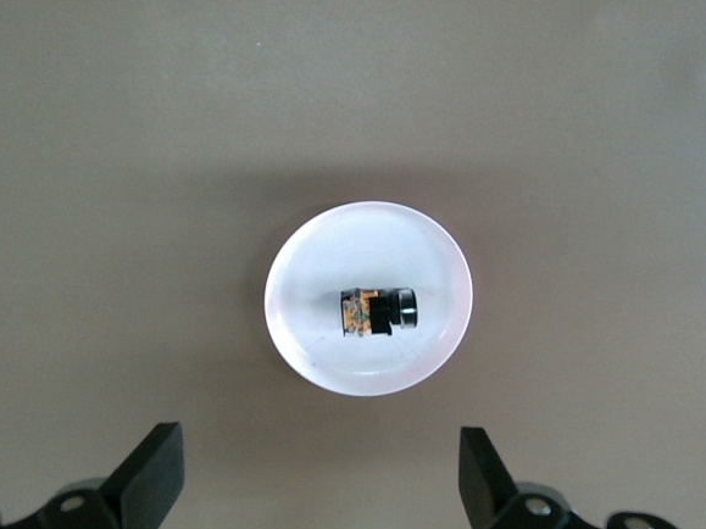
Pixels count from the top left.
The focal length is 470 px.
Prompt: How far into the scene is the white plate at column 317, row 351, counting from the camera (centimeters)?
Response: Roughly 44.5 centimeters.

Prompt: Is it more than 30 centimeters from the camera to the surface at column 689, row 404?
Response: yes

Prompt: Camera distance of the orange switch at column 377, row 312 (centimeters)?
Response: Around 40.7 centimeters.

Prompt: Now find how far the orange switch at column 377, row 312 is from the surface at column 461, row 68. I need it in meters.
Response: About 0.213 meters apart.

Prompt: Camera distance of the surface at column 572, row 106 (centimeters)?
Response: Roughly 39.7 centimeters from the viewpoint.

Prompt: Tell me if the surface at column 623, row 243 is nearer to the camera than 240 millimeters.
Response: no

